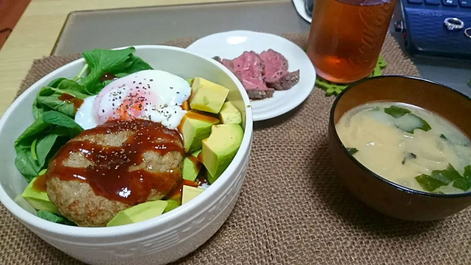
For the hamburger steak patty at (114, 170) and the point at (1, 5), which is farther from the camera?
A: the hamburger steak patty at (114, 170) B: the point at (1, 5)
B
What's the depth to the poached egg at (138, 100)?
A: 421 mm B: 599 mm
A
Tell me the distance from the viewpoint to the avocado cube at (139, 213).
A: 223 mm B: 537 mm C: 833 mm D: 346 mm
D
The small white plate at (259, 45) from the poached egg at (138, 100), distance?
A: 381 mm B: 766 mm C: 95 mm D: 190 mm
D
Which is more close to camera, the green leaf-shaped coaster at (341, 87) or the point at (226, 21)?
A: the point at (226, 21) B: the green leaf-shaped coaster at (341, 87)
B
